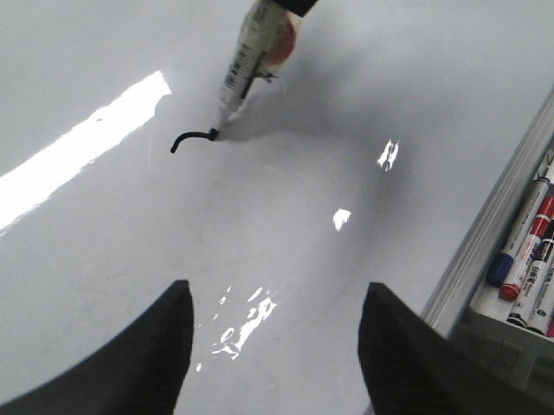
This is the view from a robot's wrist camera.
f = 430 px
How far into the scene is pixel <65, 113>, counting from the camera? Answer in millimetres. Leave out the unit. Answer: 223
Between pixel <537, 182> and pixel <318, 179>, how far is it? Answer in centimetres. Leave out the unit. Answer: 34.5
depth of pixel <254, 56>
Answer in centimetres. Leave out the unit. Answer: 21.9
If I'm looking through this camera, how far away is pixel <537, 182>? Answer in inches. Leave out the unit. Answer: 18.9
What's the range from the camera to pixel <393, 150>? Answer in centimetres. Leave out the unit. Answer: 28.6
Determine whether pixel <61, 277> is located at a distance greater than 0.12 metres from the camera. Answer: Yes.
